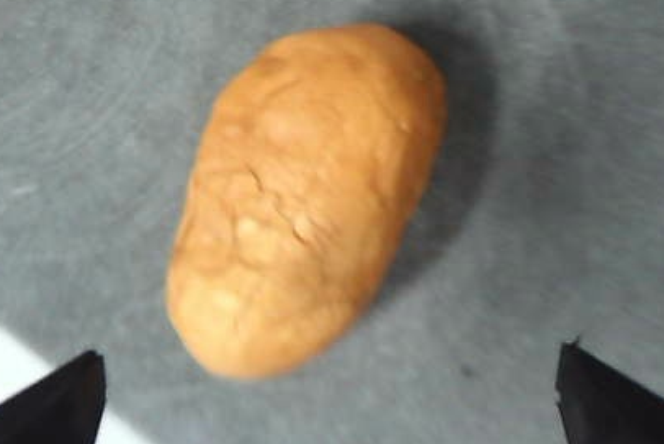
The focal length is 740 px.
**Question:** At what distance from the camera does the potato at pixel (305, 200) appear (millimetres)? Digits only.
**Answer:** 157

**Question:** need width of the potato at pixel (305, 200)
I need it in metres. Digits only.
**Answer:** 0.050

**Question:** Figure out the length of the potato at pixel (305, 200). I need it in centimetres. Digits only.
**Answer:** 8.5

